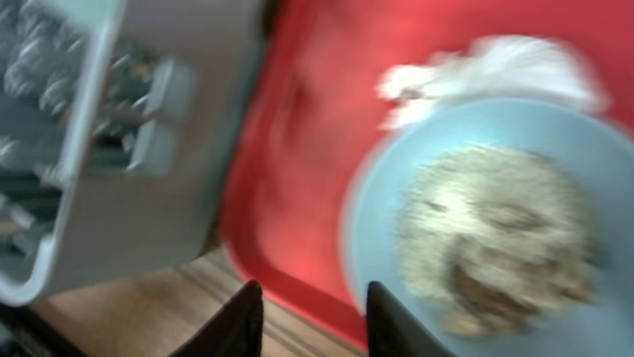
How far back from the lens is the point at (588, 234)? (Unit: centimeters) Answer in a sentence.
I'd say 14.4 cm.

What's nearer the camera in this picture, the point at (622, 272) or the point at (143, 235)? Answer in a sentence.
That would be the point at (622, 272).

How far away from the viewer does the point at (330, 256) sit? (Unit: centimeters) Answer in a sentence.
The depth is 19.8 cm.

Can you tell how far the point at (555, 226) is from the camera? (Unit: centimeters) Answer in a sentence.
It's about 14.7 cm away.

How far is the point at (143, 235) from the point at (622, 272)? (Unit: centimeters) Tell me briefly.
Roughly 23.4 cm.

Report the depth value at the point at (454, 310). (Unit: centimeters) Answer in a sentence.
It's roughly 15.6 cm from the lens.

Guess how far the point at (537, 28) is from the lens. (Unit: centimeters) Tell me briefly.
Somewhere near 16.0 cm.

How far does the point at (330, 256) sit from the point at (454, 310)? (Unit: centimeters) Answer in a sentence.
It's about 7.4 cm.

